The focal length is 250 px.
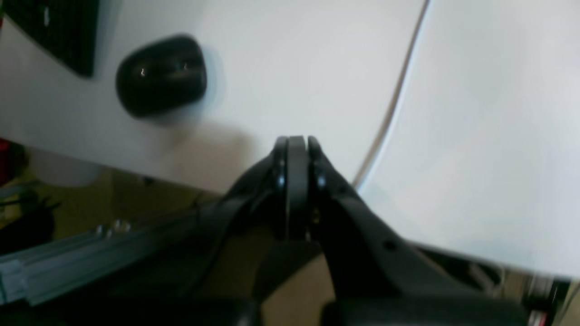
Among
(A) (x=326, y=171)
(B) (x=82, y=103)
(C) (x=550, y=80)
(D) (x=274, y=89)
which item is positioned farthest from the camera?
(B) (x=82, y=103)

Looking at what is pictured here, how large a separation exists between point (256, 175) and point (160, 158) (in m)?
0.220

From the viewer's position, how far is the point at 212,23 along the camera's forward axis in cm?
22.1

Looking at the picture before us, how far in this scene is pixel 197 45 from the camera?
21.8 cm

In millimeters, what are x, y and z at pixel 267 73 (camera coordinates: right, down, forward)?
(-23, -76, 204)

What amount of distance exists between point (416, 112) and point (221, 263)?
0.507 feet

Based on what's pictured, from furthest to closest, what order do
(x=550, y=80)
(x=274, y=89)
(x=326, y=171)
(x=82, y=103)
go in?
(x=82, y=103) → (x=274, y=89) → (x=550, y=80) → (x=326, y=171)

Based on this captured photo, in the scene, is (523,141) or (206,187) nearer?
(523,141)

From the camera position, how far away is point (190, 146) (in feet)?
0.816

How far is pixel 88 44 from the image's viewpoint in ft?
0.923

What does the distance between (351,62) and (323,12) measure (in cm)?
4.3

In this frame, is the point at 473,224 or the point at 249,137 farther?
the point at 249,137

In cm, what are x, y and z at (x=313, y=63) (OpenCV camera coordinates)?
(1.4, -7.7, 18.6)

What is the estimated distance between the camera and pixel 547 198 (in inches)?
5.60

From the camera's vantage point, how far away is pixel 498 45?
0.142m

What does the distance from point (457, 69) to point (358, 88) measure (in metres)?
0.061

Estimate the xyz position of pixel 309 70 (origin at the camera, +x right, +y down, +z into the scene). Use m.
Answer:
(0.011, -0.073, 0.188)

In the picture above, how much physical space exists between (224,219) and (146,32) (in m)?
0.277

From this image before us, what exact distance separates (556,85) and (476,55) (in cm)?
4.4

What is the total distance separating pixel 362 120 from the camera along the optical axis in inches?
6.94

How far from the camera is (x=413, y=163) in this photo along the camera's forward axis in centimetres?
16.9

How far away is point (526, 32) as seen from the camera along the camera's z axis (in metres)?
0.135

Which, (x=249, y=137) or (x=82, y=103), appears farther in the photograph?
(x=82, y=103)
